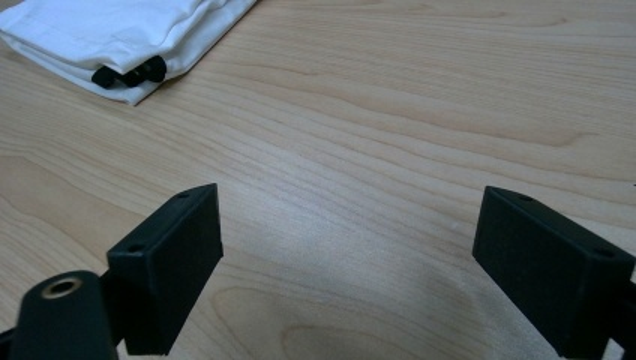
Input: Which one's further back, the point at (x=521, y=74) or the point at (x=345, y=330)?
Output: the point at (x=521, y=74)
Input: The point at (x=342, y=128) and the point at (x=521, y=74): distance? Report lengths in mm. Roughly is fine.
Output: 99 mm
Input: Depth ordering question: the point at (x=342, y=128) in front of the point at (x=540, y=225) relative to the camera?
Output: no
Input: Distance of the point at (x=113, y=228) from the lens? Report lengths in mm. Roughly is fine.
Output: 142 mm
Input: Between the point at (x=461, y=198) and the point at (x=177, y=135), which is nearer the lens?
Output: the point at (x=461, y=198)
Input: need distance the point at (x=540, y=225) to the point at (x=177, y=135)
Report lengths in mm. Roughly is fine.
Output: 165 mm
